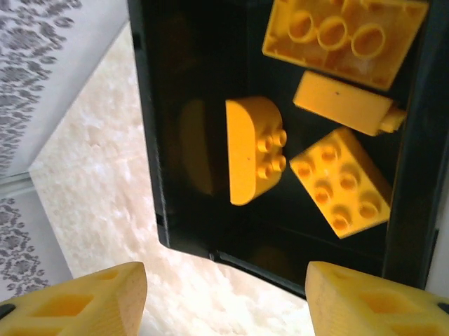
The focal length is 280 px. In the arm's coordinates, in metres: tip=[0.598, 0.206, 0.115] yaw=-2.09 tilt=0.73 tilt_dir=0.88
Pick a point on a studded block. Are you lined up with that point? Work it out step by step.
Studded block: at (340, 181)
Going straight down, the gripper lands at: (318, 202)
Offset right in the image ≈ 0.010 m
Offset up in the image ≈ 0.014 m
Image right, in the arm's axes = (cos(yaw), sin(yaw)) = (cos(-2.09), sin(-2.09)) = (-0.496, -0.868)
Image up, in the arm's axes = (-sin(yaw), cos(yaw)) = (0.868, -0.496)
Move = offset right × image right + offset up × image up = 0.010 × (-0.496, -0.868) + 0.014 × (0.868, -0.496) = (0.007, -0.016) m
Goal = tip + move = (0.598, 0.206) + (0.007, -0.016) = (0.605, 0.190) m
Distance to move = √(0.007² + (-0.016)²) = 0.017 m
Lined up (within 0.02 m)? 0.017 < 0.02, so yes
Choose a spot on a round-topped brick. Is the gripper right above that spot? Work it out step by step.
Round-topped brick: at (253, 150)
Going straight down, the gripper lands at: (318, 202)
Offset right in the image ≈ -0.037 m
Offset up in the image ≈ 0.024 m
Image right, in the arm's axes = (cos(yaw), sin(yaw)) = (cos(-2.09), sin(-2.09)) = (-0.496, -0.868)
Image up, in the arm's axes = (-sin(yaw), cos(yaw)) = (0.868, -0.496)
Move = offset right × image right + offset up × image up = -0.037 × (-0.496, -0.868) + 0.024 × (0.868, -0.496) = (0.039, 0.020) m
Goal = tip + move = (0.598, 0.206) + (0.039, 0.020) = (0.637, 0.226) m
Distance to move = √(0.039² + 0.020²) = 0.044 m
Lined up (within 0.02 m)? 0.044 ≥ 0.02, so no
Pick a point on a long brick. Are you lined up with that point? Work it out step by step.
Long brick: at (344, 31)
Going straight down, the gripper lands at: (318, 202)
Offset right in the image ≈ 0.005 m
Offset up in the image ≈ 0.081 m
Image right, in the arm's axes = (cos(yaw), sin(yaw)) = (cos(-2.09), sin(-2.09)) = (-0.496, -0.868)
Image up, in the arm's axes = (-sin(yaw), cos(yaw)) = (0.868, -0.496)
Move = offset right × image right + offset up × image up = 0.005 × (-0.496, -0.868) + 0.081 × (0.868, -0.496) = (0.068, -0.045) m
Goal = tip + move = (0.598, 0.206) + (0.068, -0.045) = (0.666, 0.161) m
Distance to move = √(0.068² + (-0.045)²) = 0.082 m
Lined up (within 0.02 m)? 0.082 ≥ 0.02, so no
